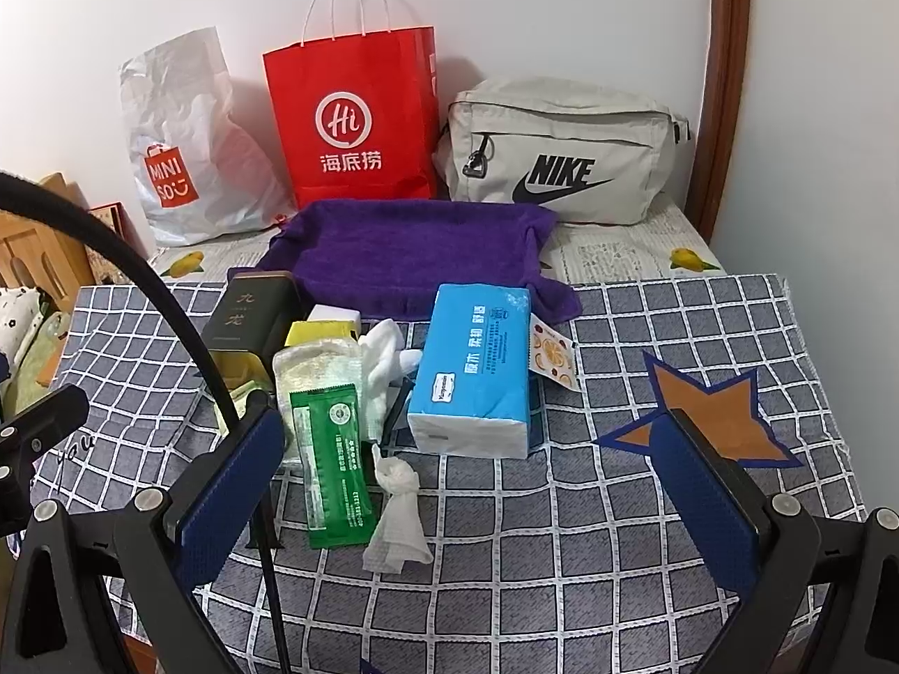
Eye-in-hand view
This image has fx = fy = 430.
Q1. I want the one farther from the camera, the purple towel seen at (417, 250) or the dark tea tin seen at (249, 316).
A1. purple towel

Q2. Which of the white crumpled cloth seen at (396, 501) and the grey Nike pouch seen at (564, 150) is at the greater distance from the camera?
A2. grey Nike pouch

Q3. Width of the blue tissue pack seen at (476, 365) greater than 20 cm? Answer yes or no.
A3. no

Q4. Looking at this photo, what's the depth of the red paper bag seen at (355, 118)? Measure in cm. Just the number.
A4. 55.4

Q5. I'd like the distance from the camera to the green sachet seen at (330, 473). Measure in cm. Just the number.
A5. 29.2

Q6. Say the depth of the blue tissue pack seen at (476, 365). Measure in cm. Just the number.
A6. 32.8

